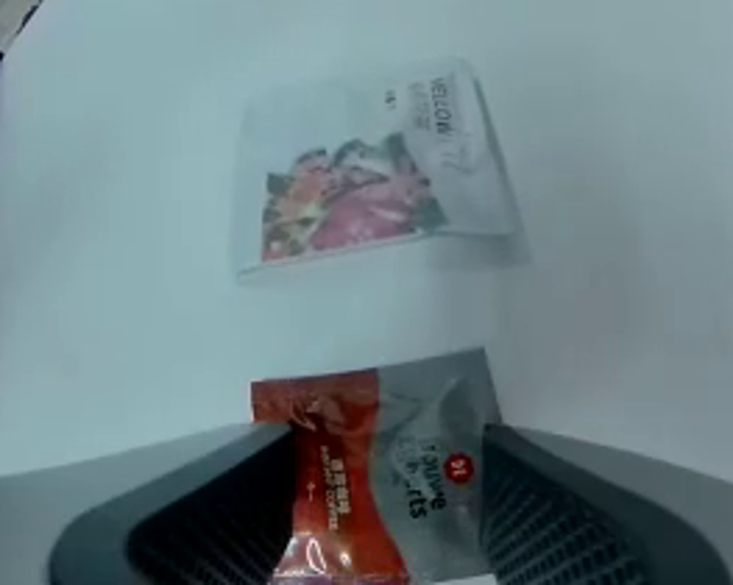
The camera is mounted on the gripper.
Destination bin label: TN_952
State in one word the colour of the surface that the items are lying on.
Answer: White
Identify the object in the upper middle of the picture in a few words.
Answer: A pale packet with a colourful floral-looking print
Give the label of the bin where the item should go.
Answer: TN_952
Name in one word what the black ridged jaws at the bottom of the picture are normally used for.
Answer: Gripping
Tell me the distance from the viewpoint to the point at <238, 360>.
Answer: 5.4 inches
